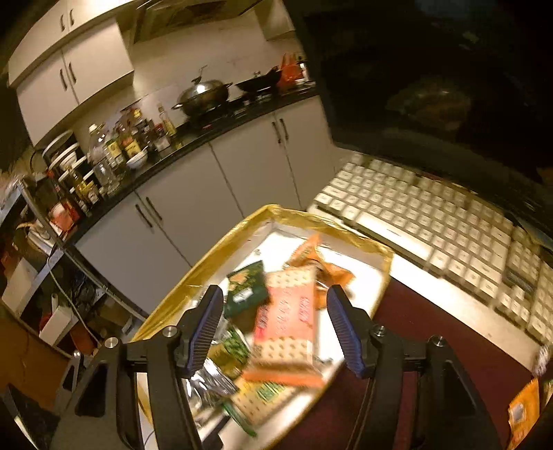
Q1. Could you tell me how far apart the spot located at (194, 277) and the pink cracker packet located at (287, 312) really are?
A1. The distance is about 12.7 cm.

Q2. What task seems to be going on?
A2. Picking up a packaged snack

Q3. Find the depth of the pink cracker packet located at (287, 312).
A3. The pink cracker packet located at (287, 312) sits about 18.3 cm away.

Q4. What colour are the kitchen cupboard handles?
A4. The cupboard handles are black.

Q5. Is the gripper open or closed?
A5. Open

